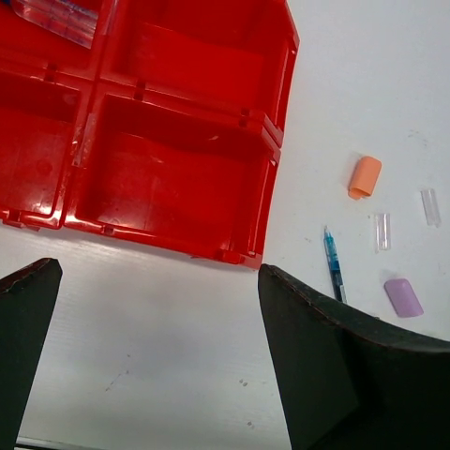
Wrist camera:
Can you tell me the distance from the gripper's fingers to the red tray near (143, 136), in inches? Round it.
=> 9 inches
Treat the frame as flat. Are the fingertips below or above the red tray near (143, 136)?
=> Below
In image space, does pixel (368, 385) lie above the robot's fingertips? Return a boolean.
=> False
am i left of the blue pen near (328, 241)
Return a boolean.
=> True
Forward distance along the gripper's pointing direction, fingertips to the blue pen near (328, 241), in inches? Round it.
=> 6 inches
